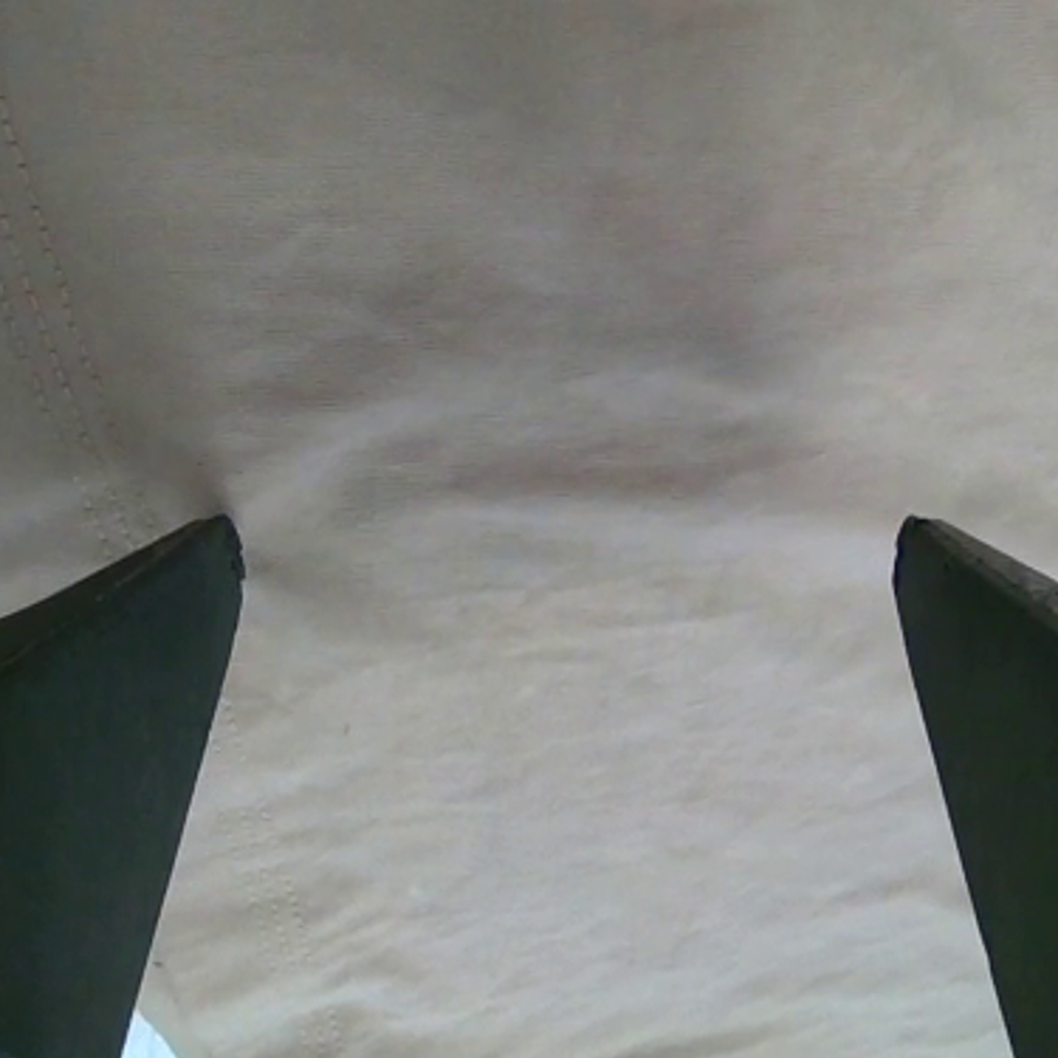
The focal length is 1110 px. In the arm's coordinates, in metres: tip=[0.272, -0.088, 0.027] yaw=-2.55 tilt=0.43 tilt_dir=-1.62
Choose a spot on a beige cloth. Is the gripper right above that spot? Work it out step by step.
Beige cloth: at (565, 170)
Spot straight below the gripper: (531, 479)
Error right in the picture ~ 0.005 m
Error up in the picture ~ 0.047 m
Picture right, in the arm's axes = (cos(yaw), sin(yaw)) = (cos(-2.55), sin(-2.55)) = (-0.830, -0.558)
Picture up, in the arm's axes = (-sin(yaw), cos(yaw)) = (0.558, -0.830)
Move = error right * picture right + error up * picture up = 0.005 * (-0.830, -0.558) + 0.047 * (0.558, -0.830) = (0.022, -0.042) m
Goal = tip + move = (0.272, -0.088) + (0.022, -0.042) = (0.294, -0.130) m
Length of the move = sqrt(0.022**2 + (-0.042)**2) = 0.047 m
Lined up (within 0.02 m)? 0.047 >= 0.02, so no
